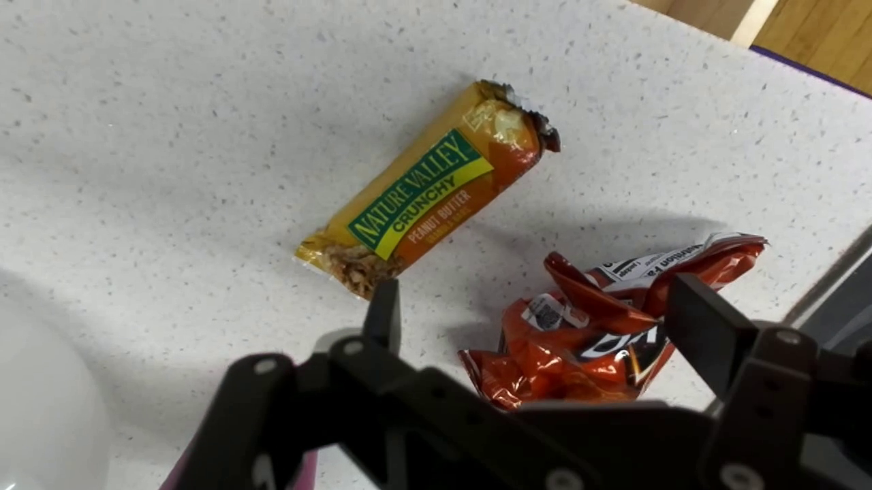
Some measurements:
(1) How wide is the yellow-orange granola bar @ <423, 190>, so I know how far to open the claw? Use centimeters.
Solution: 4.2 cm
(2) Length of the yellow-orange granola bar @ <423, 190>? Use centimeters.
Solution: 11.7 cm
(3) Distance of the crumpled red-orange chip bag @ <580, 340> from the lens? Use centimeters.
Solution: 21.8 cm
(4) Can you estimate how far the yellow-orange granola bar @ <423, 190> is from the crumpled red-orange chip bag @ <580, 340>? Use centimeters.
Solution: 9.5 cm
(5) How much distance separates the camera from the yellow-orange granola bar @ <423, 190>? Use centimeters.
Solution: 22.0 cm
